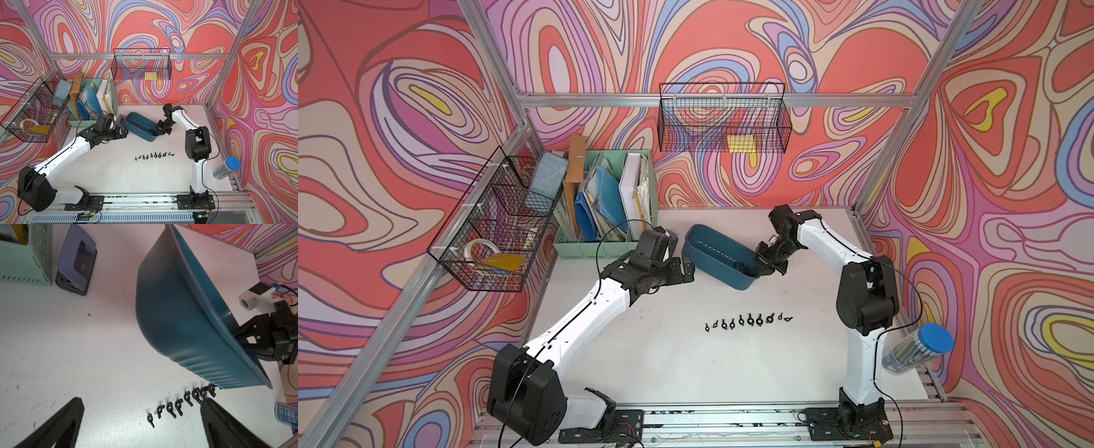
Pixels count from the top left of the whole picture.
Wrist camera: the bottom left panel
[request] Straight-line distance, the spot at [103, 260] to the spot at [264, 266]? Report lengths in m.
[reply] 0.755 metres
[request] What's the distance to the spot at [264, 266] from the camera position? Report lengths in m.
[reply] 0.627 metres
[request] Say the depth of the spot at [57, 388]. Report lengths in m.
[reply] 0.209 metres
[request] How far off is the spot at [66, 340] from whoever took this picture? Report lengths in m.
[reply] 0.225 metres
